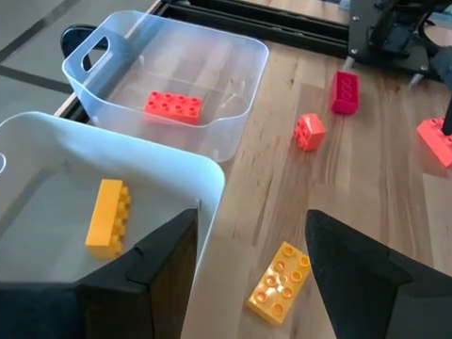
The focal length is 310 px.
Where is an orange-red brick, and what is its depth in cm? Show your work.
Pixel: (175, 105)
Opposite edges: (146, 99), (200, 111)
Size in pixels = sqrt((200 - 146)**2 + (111 - 99)**2) = 55 px
Actual size ~ 6.5 cm
Distance = focal length * actual size / size in pixels = 310 * 6.5 / 55 = 36.6 cm
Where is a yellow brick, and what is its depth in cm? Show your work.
Pixel: (279, 283)
Opposite edges: (261, 317), (301, 251)
Size in pixels = sqrt((301 - 261)**2 + (317 - 251)**2) = 77 px
Actual size ~ 6.5 cm
Distance = focal length * actual size / size in pixels = 310 * 6.5 / 77 = 26.2 cm
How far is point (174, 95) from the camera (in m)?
0.366
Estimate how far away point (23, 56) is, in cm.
167.3
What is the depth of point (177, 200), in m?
0.307
